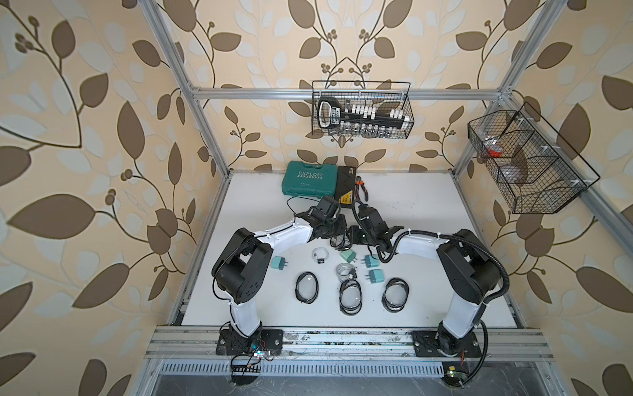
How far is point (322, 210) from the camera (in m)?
0.733
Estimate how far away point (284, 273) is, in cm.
90.6
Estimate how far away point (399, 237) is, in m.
0.651
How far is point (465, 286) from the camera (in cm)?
49.0
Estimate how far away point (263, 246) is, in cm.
50.1
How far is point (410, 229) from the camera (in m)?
0.640
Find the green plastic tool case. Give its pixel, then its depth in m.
(300, 178), 1.142 m
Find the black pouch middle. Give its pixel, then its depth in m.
(351, 289), 0.862 m
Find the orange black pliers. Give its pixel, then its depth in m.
(359, 182), 1.173 m
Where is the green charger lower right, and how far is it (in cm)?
(376, 276), 87.5 cm
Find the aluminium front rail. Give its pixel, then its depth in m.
(350, 342), 0.769 m
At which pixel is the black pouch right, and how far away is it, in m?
(393, 298), 0.834 m
